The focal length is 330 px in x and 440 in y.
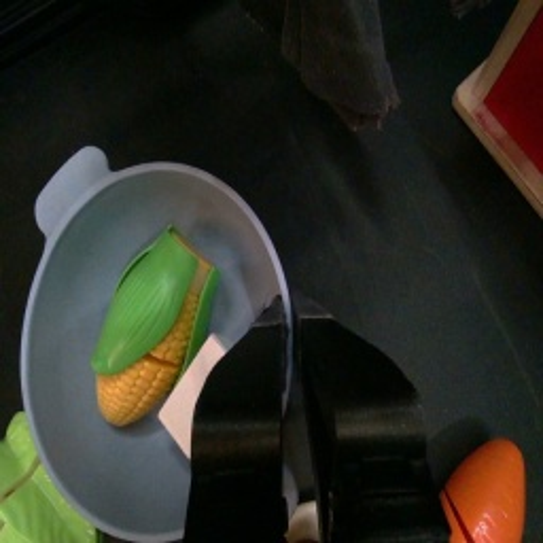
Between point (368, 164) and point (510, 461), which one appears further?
point (368, 164)

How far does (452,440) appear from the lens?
180 millimetres

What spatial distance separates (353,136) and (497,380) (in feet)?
0.460

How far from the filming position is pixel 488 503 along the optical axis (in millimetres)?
152

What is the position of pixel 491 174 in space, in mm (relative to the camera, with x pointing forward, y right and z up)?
(209, 138, 45)

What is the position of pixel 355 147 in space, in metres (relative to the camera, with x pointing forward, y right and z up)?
(0.223, 0.055, 0.062)

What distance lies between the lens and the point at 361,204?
214 millimetres

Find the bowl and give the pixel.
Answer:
[119,247]

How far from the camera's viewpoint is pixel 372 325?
0.198m

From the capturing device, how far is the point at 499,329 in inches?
7.47

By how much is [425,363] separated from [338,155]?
112 mm

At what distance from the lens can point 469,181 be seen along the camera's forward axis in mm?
210

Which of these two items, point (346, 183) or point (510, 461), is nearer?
point (510, 461)

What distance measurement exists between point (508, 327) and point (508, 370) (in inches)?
0.72

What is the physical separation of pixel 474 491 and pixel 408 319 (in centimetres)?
7.1

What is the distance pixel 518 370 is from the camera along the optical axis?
0.184 meters

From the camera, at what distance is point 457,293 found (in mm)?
196
